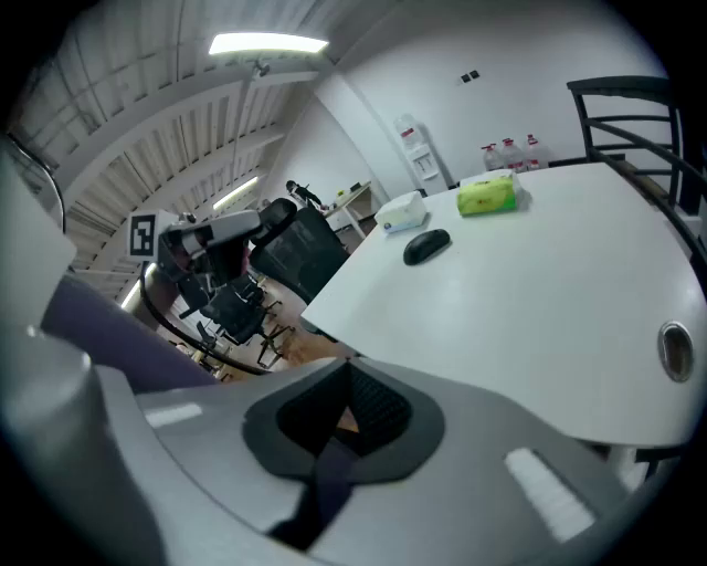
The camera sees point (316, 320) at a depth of 0.42 m.
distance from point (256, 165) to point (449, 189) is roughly 5.01 m
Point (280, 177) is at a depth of 4.14 m.
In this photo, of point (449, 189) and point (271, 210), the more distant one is point (449, 189).
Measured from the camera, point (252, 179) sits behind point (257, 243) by 2.80 m.
